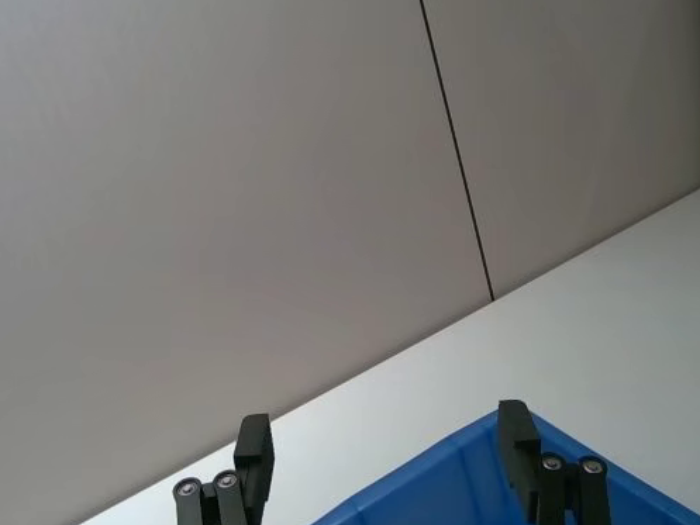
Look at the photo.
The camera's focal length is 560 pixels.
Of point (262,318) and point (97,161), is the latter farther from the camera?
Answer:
No.
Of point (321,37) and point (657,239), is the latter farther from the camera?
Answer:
Yes.
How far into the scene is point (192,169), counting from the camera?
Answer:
471 mm.
